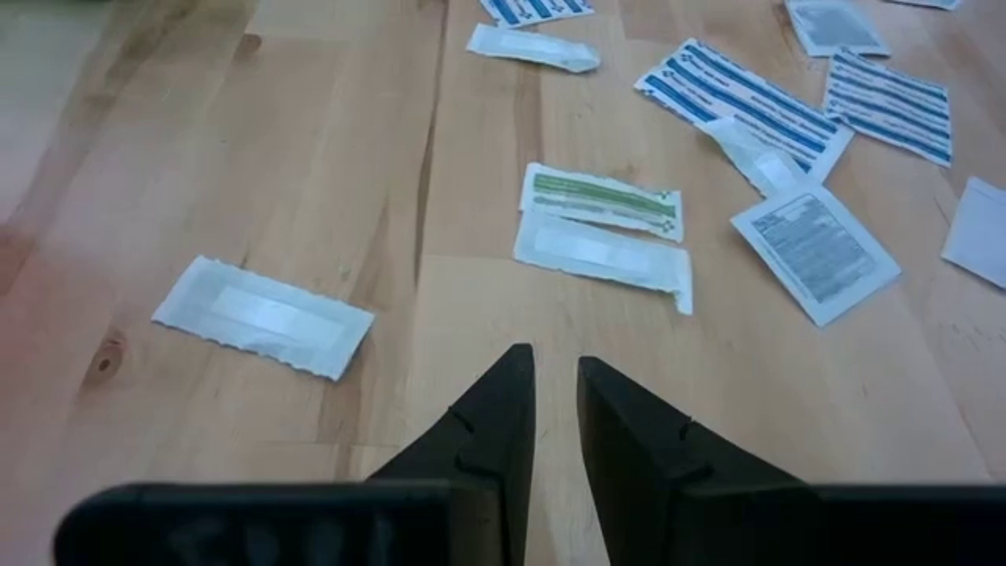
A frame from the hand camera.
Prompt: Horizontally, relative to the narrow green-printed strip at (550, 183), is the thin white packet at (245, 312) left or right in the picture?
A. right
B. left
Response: B. left

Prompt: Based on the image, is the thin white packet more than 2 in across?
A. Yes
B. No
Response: B. No

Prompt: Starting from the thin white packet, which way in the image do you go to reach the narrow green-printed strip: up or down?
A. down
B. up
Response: B. up

